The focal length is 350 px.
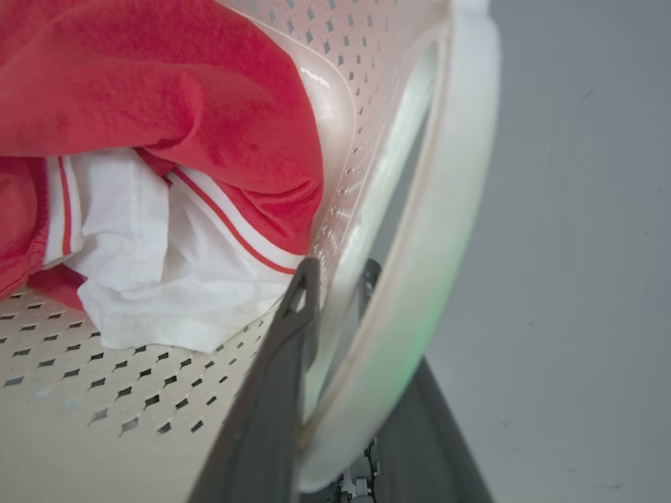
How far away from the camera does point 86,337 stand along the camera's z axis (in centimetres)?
17.2

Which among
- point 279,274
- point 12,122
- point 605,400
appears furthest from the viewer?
point 605,400

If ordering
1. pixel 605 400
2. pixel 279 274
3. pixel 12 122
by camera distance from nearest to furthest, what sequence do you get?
pixel 12 122 < pixel 279 274 < pixel 605 400

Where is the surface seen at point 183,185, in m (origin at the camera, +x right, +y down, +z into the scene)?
(-0.085, -0.037, 0.191)

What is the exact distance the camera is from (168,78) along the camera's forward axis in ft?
0.522

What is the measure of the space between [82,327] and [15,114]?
105 mm

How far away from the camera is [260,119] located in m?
0.184

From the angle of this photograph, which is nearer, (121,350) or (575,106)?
(121,350)

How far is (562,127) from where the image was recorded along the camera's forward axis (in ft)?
1.306

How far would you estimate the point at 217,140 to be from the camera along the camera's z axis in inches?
6.64

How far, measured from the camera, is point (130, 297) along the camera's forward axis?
0.180 meters

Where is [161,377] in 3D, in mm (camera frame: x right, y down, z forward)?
(-87, 63, 170)

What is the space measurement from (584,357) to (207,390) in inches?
14.31

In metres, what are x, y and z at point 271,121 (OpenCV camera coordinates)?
(-0.035, -0.072, 0.189)

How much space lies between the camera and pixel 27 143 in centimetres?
14.1

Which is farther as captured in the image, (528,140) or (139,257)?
(528,140)

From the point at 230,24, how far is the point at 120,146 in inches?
3.49

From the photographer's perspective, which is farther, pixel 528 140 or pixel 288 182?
pixel 528 140

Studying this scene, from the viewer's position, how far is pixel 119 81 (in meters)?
0.151

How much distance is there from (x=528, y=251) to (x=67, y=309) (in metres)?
0.376

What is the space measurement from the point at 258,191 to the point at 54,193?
0.097 metres

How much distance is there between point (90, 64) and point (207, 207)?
8.2cm

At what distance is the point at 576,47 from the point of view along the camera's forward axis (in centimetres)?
39.4
